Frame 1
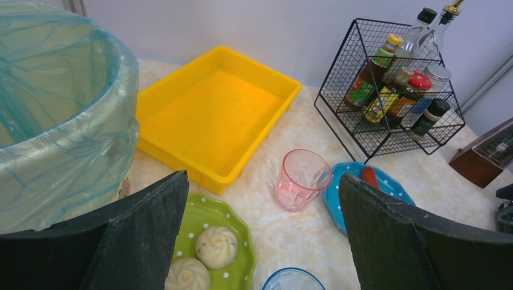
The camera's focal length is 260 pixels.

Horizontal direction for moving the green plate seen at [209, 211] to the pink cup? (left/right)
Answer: right
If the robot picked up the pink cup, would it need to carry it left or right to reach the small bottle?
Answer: right
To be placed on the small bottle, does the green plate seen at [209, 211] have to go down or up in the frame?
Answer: up
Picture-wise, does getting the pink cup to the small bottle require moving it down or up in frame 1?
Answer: up
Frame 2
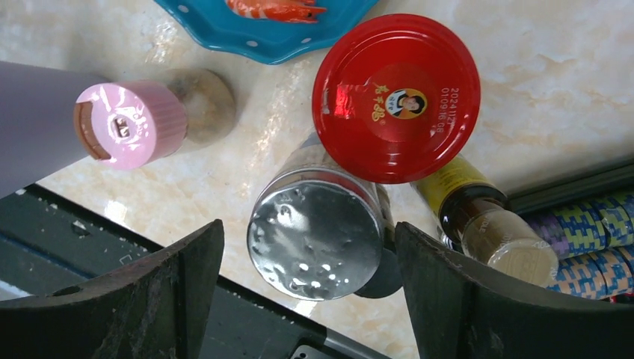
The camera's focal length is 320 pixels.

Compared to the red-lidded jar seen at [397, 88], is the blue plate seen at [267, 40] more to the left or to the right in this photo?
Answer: left
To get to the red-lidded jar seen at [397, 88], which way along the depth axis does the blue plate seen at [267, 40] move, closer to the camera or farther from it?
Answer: closer
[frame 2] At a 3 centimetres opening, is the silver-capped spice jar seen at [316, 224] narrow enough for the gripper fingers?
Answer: no
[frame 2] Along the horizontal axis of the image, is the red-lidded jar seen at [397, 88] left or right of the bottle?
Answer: right
